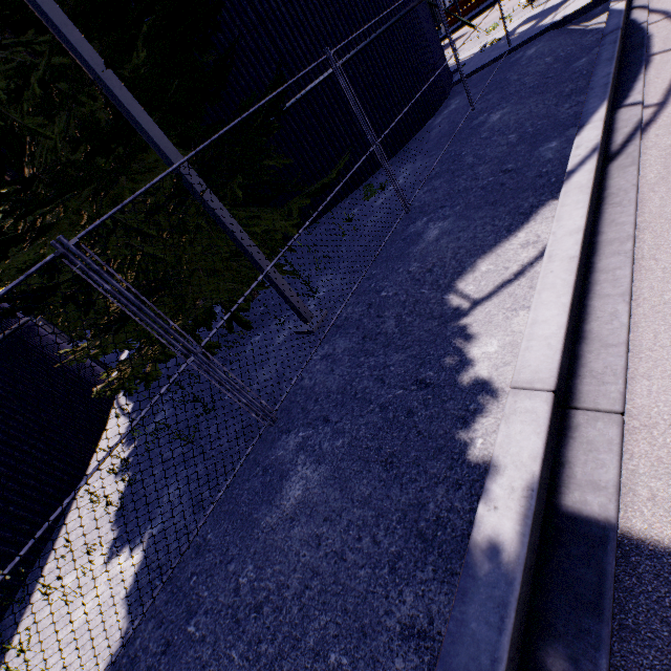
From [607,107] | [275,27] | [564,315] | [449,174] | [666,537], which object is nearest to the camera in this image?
[666,537]

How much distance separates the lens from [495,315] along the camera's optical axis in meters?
4.22

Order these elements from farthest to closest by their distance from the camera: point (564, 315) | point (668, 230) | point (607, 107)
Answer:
point (607, 107) > point (668, 230) > point (564, 315)

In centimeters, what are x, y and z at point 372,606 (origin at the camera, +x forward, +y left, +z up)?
(274, -30, -222)

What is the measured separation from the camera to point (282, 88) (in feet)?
16.1

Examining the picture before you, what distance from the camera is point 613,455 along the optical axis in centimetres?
234

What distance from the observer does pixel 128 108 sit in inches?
160

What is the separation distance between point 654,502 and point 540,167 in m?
5.63

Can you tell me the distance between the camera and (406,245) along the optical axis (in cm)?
615

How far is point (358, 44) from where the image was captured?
31.4 feet

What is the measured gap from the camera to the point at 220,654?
2936mm

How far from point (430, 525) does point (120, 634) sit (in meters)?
3.61

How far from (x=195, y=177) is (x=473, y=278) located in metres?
4.16

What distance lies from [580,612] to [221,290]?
583 centimetres

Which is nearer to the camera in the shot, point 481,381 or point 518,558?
point 518,558

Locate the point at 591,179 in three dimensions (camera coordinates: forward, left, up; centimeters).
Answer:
(420, -321, 195)

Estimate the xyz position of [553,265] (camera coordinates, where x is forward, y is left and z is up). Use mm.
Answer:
(3566, -2313, 741)

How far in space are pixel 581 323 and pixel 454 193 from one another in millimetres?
4281

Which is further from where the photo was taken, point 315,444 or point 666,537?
point 315,444

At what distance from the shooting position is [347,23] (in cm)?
930

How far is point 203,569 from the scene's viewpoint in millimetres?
3613

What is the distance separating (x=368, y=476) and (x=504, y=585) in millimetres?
1579

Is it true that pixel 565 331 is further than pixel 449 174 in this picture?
No
